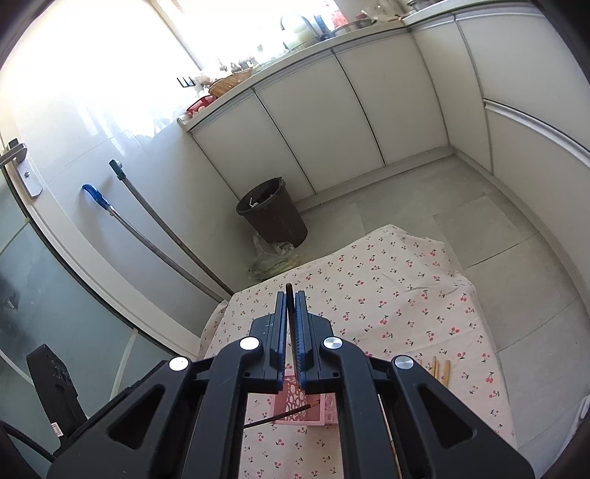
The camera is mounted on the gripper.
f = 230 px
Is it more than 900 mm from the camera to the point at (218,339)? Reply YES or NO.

NO

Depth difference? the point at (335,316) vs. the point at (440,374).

Depth difference is 172 mm.

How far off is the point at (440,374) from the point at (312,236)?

Close to 901 mm.

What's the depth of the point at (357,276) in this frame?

Maybe 452 mm.

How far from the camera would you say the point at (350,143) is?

Somewhere near 987 mm.

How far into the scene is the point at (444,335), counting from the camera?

Somewhere near 276 mm.

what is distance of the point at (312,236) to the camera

Close to 1101 mm.

